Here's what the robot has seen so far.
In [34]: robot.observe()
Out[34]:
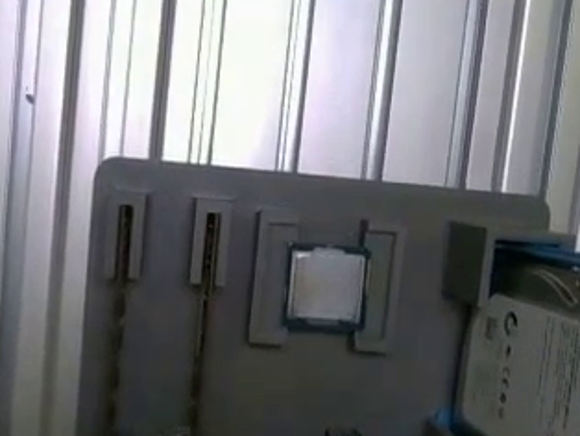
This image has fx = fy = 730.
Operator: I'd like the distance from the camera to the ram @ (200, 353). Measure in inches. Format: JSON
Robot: {"value_in": 12.6}
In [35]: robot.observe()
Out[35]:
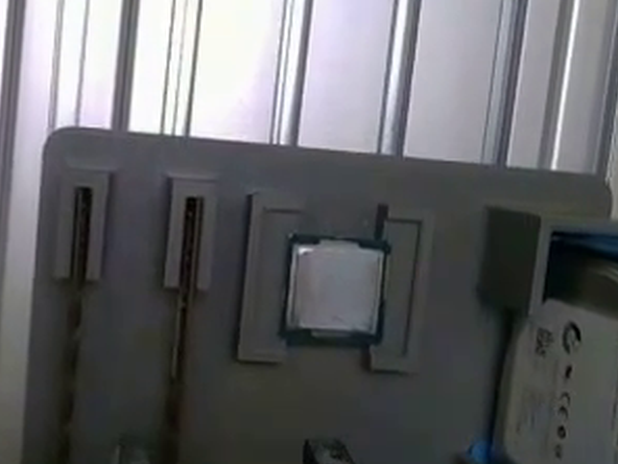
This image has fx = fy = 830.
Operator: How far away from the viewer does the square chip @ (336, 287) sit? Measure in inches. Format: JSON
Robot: {"value_in": 11.4}
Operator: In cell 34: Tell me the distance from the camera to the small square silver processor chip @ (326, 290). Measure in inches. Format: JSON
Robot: {"value_in": 12.6}
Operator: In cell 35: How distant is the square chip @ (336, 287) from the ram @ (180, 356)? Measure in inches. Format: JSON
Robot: {"value_in": 2.4}
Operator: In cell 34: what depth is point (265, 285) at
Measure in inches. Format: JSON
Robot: {"value_in": 12.6}
